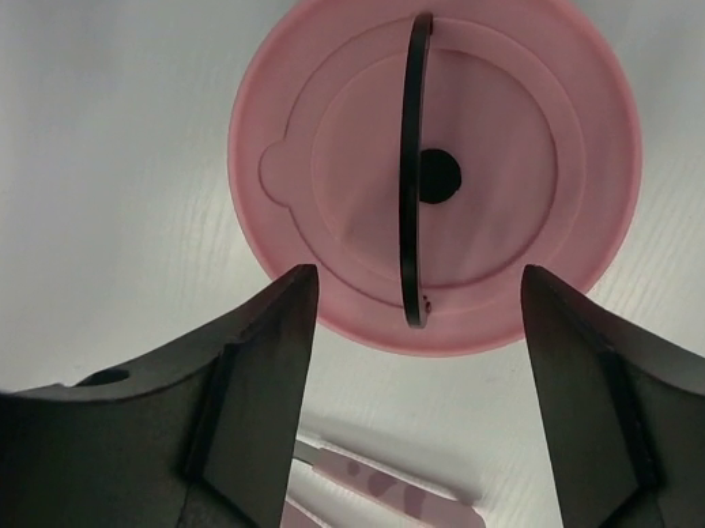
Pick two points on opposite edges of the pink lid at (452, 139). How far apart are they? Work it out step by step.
Physical span ~ 12.1 cm
Edges: (266, 271), (600, 35)
Apparent span = sqrt((600 - 266)**2 + (271 - 35)**2) = 409 px
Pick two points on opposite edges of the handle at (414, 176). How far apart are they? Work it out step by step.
Physical span ~ 8.2 cm
Edges: (412, 327), (417, 17)
Apparent span = sqrt((417 - 412)**2 + (327 - 17)**2) = 310 px
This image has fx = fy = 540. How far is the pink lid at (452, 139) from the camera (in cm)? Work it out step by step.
Distance = focal length * physical span / apparent span = 540 * 12.1 / 409 = 16.0 cm
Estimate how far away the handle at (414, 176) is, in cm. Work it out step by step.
Distance = focal length * physical span / apparent span = 540 * 8.2 / 310 = 14.3 cm
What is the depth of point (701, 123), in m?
0.222
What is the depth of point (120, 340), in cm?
26.6
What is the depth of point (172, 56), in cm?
22.2
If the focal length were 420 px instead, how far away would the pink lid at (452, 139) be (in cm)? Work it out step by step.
Distance = focal length * physical span / apparent span = 420 * 12.1 / 409 = 12.4 cm
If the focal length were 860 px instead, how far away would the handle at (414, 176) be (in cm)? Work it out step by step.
Distance = focal length * physical span / apparent span = 860 * 8.2 / 310 = 22.7 cm
